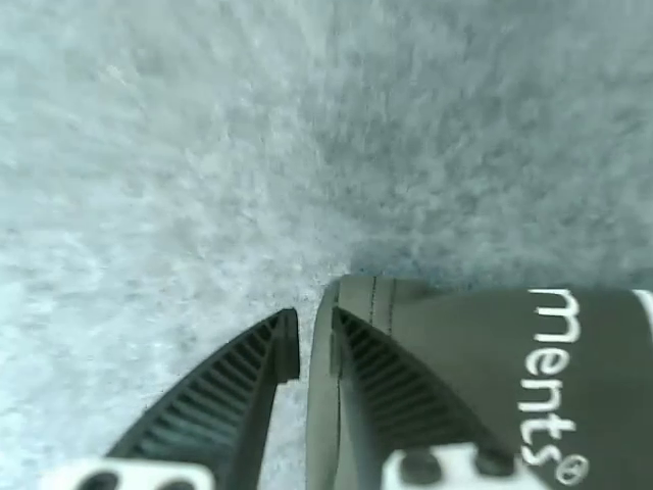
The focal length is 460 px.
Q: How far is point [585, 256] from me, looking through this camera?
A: Looks like 16.1 cm.
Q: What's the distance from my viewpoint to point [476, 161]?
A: 15.6 cm or so.
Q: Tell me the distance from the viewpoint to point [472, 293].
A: I'd say 16.0 cm.
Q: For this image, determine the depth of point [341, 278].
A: Point [341, 278] sits about 16.6 cm away.
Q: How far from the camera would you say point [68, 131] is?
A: About 16.0 cm from the camera.
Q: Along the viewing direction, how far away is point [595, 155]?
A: About 15.3 cm from the camera.
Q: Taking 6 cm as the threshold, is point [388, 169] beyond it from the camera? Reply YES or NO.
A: YES
